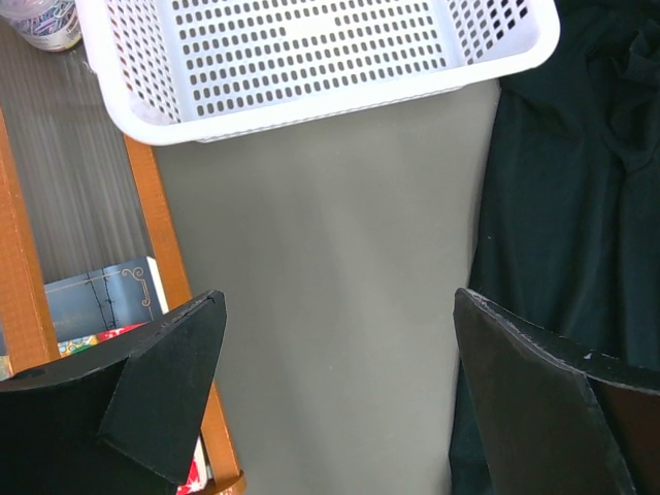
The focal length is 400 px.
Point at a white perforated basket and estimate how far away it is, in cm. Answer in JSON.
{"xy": [310, 62], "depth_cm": 39.8}
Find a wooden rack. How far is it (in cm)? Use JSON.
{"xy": [170, 259], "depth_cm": 34.6}
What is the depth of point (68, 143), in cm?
36.5
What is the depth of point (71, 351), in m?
0.293
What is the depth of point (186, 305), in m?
0.127
